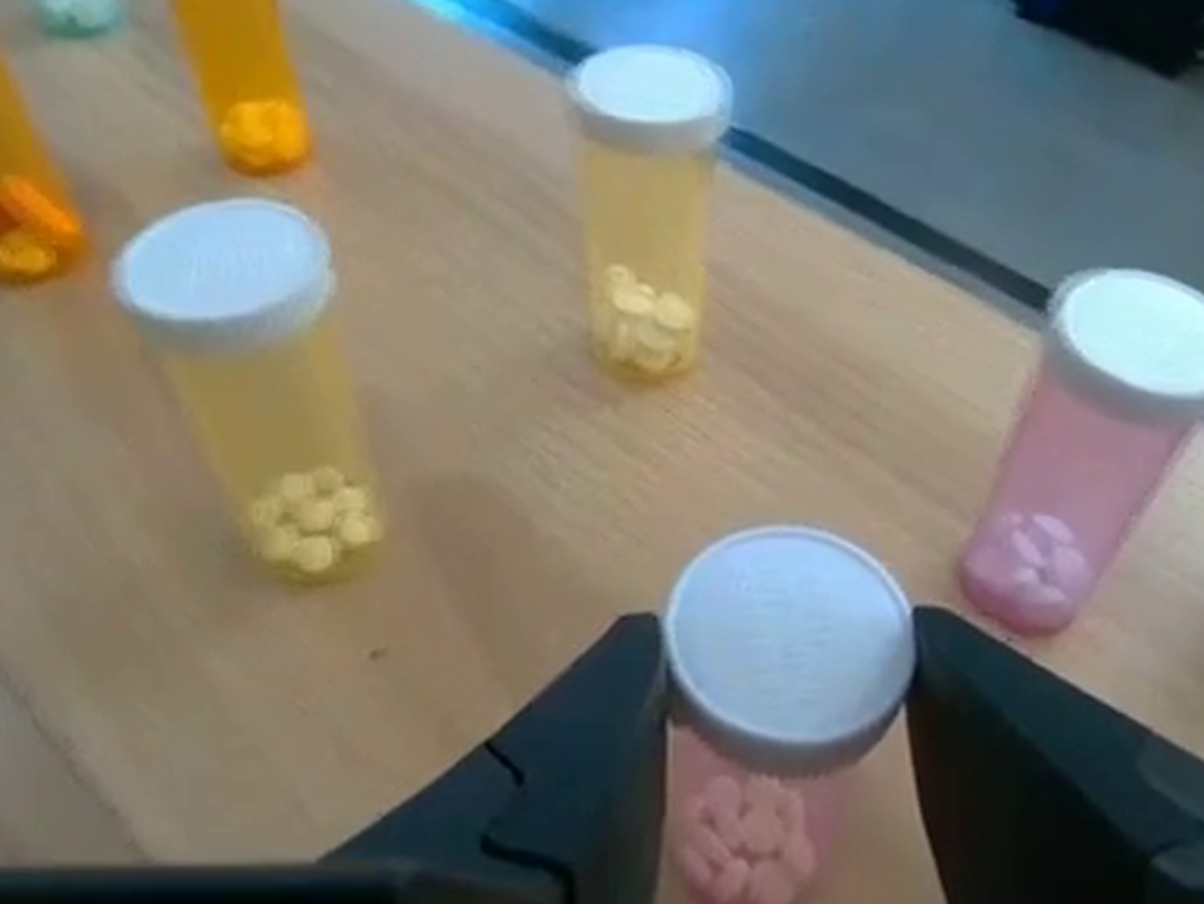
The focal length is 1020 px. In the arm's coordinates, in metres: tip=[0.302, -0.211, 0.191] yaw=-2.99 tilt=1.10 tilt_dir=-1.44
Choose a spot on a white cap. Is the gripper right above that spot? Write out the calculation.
White cap: at (789, 608)
Going straight down, the gripper lands at: (797, 650)
Error right in the image ≈ -0.001 m
Error up in the image ≈ -0.001 m
Image right, in the arm's axes = (cos(yaw), sin(yaw)) = (cos(-2.99), sin(-2.99)) = (-0.989, -0.151)
Image up, in the arm's axes = (-sin(yaw), cos(yaw)) = (0.151, -0.989)
Move = error right × image right + error up × image up = -0.001 × (-0.989, -0.151) + (-0.001) × (0.151, -0.989) = (0.001, 0.001) m
Target = tip + move = (0.302, -0.211) + (0.001, 0.001) = (0.303, -0.210) m
Distance to move = √(0.001² + 0.001²) = 0.001 m
Lined up (within 0.02 m)? 0.001 < 0.02, so yes
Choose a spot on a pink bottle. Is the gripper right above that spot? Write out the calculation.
Pink bottle: at (1143, 370)
Going straight down, the gripper lands at: (797, 650)
Error right in the image ≈ 0.047 m
Error up in the image ≈ 0.039 m
Image right, in the arm's axes = (cos(yaw), sin(yaw)) = (cos(-2.99), sin(-2.99)) = (-0.989, -0.151)
Image up, in the arm's axes = (-sin(yaw), cos(yaw)) = (0.151, -0.989)
Move = error right × image right + error up × image up = 0.047 × (-0.989, -0.151) + 0.039 × (0.151, -0.989) = (-0.041, -0.046) m
Target = tip + move = (0.302, -0.211) + (-0.041, -0.046) = (0.261, -0.257) m
Distance to move = √((-0.041)² + (-0.046)²) = 0.062 m
Lined up (within 0.02 m)? 0.062 ≥ 0.02, so no
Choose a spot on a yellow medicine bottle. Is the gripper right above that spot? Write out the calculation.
Yellow medicine bottle: at (226, 270)
Going straight down, the gripper lands at: (797, 650)
Error right in the image ≈ -0.075 m
Error up in the image ≈ 0.052 m
Image right, in the arm's axes = (cos(yaw), sin(yaw)) = (cos(-2.99), sin(-2.99)) = (-0.989, -0.151)
Image up, in the arm's axes = (-sin(yaw), cos(yaw)) = (0.151, -0.989)
Move = error right × image right + error up × image up = -0.075 × (-0.989, -0.151) + 0.052 × (0.151, -0.989) = (0.082, -0.040) m
Target = tip + move = (0.302, -0.211) + (0.082, -0.040) = (0.384, -0.251) m
Distance to move = √(0.082² + (-0.040)²) = 0.091 m
Lined up (within 0.02 m)? 0.091 ≥ 0.02, so no
